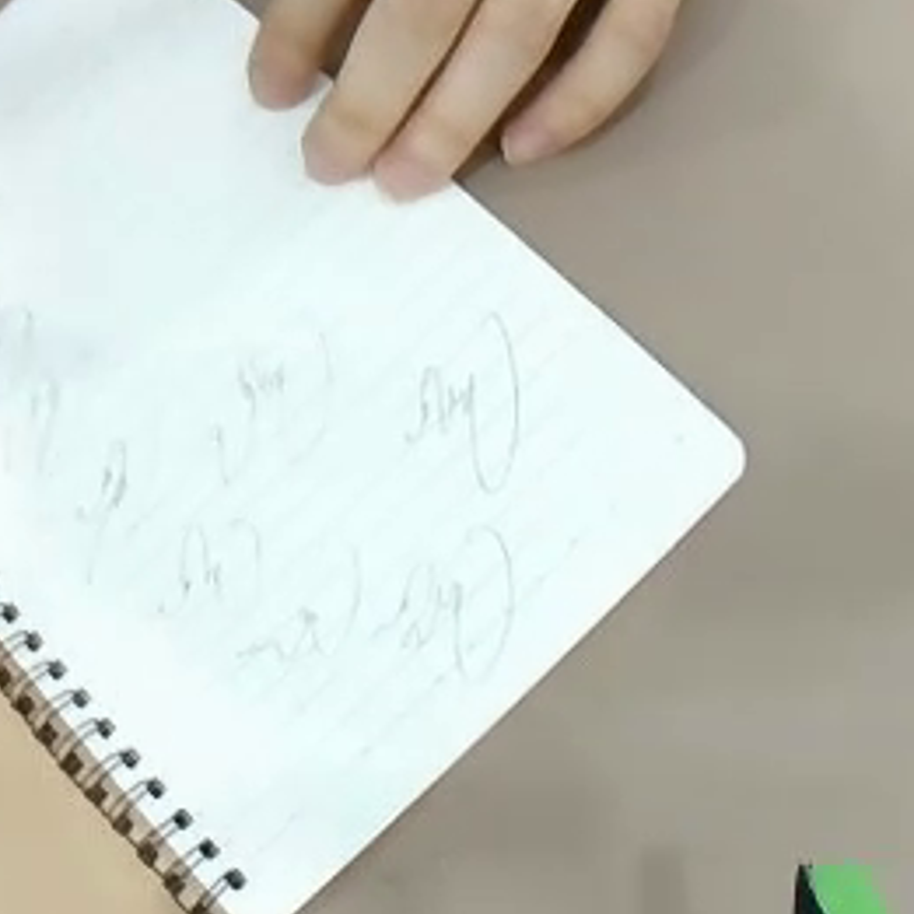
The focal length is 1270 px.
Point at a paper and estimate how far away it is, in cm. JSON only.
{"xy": [295, 457], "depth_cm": 26.3}
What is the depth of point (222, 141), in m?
0.28
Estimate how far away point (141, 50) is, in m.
0.29
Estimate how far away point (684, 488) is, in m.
0.25
